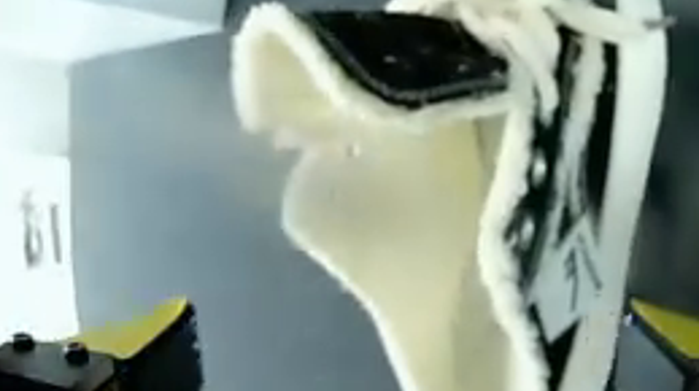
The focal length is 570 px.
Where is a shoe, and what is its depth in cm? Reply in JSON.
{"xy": [462, 95], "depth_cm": 14.8}
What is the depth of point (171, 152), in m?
0.46
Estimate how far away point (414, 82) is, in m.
0.15
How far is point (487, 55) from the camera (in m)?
0.17
